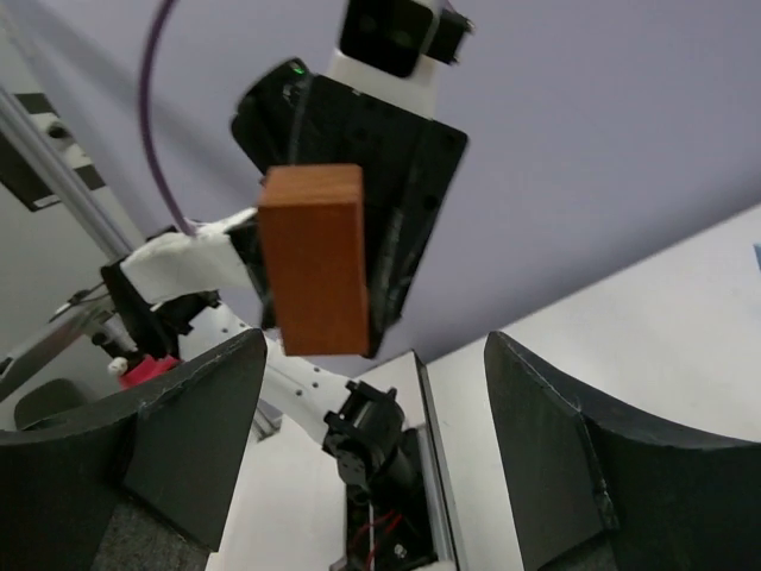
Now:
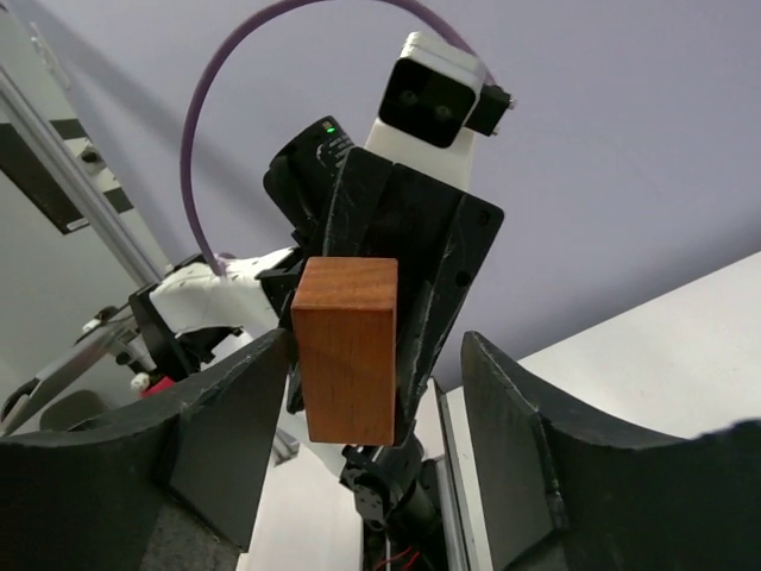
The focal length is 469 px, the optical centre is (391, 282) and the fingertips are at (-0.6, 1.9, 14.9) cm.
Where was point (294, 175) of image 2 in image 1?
[262, 118]
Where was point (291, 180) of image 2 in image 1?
[259, 122]
